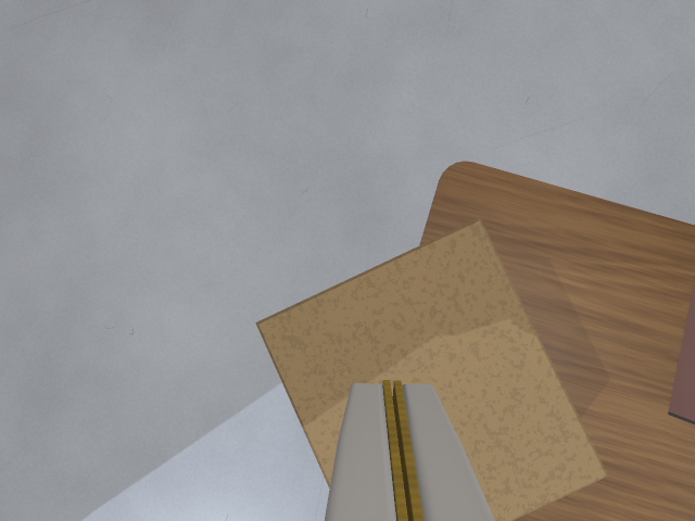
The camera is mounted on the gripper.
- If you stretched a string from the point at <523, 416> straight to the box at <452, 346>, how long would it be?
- 25 mm
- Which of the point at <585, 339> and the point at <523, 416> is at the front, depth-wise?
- the point at <523, 416>
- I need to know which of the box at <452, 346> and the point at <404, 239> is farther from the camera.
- the point at <404, 239>
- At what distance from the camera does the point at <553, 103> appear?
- 164 mm
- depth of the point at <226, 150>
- 167 mm
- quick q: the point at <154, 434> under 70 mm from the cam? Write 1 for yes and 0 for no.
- 0
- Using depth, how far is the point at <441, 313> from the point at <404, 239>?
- 39 mm
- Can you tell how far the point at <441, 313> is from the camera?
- 129 mm
